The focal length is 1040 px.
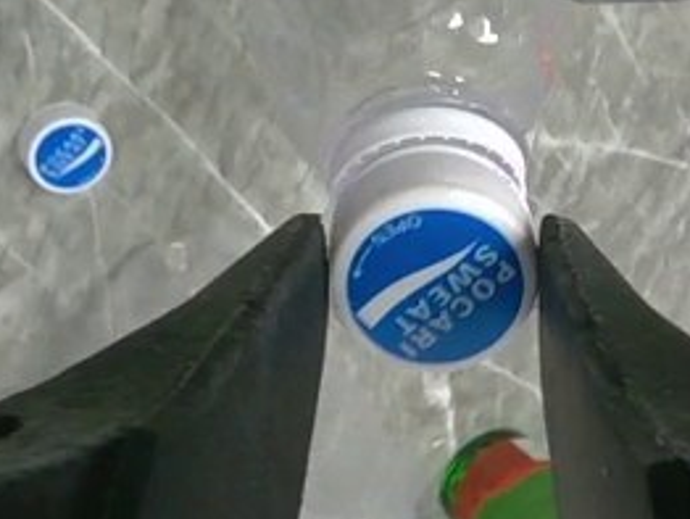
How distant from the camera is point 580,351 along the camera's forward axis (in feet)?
0.314

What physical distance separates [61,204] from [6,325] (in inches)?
2.05

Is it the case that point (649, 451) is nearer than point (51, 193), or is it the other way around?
point (649, 451)

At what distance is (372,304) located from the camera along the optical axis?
0.146m

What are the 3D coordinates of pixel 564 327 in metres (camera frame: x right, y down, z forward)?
(0.022, 0.007, 0.105)

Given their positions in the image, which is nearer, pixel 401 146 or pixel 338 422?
pixel 401 146

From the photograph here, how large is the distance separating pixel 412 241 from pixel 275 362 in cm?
3.4

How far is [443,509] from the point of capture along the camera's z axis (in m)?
0.578

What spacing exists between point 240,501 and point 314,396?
0.126ft

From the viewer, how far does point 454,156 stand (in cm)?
14.6

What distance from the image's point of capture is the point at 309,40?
0.178 meters

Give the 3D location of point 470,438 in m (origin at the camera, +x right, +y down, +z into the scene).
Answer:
(0.067, 0.094, 0.564)

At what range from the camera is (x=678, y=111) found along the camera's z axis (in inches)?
20.69

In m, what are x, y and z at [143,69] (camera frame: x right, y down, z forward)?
(-0.075, -0.071, 0.391)

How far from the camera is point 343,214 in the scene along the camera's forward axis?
146mm

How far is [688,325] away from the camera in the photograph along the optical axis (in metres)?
0.609

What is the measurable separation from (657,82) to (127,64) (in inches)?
10.58

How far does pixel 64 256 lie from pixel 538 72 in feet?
0.914

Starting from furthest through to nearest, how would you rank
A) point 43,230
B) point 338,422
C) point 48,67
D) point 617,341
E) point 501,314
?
point 338,422 > point 43,230 > point 48,67 > point 501,314 > point 617,341

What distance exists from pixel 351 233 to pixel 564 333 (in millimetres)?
44

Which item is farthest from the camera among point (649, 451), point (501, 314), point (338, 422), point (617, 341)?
point (338, 422)

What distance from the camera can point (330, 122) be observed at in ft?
0.573

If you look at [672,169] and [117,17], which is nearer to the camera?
[117,17]
